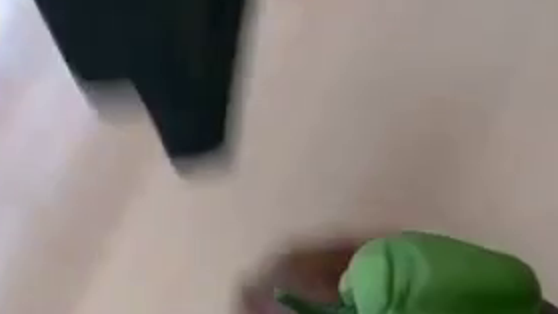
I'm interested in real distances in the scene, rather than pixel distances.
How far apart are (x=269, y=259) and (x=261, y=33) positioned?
12.0cm

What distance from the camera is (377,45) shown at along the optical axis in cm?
30.4

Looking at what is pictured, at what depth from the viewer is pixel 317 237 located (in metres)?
0.270

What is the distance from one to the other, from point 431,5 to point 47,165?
0.669ft

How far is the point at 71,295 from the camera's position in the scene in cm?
29.9

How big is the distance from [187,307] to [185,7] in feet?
0.687

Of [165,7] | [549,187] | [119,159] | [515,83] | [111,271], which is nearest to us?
[165,7]

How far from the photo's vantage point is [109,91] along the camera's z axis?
0.087m

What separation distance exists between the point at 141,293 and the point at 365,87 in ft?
0.442

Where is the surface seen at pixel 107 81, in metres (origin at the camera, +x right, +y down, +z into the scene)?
(-0.022, -0.009, 0.087)

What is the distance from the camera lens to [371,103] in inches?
11.46

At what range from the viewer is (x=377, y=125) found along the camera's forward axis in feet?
0.934

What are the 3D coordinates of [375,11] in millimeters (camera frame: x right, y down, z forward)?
(47, -69, 314)

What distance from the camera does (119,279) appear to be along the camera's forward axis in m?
0.294

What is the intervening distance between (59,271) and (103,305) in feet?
0.103

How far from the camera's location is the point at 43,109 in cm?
35.8

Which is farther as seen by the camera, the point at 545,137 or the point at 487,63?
the point at 487,63

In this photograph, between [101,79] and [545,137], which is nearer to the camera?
[101,79]

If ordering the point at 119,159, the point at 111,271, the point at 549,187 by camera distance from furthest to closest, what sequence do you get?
1. the point at 119,159
2. the point at 111,271
3. the point at 549,187

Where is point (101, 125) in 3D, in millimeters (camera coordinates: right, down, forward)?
(-87, -15, 339)

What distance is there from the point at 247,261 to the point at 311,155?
0.055m

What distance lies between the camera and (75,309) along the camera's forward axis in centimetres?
29.6

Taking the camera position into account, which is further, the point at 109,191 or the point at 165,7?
the point at 109,191
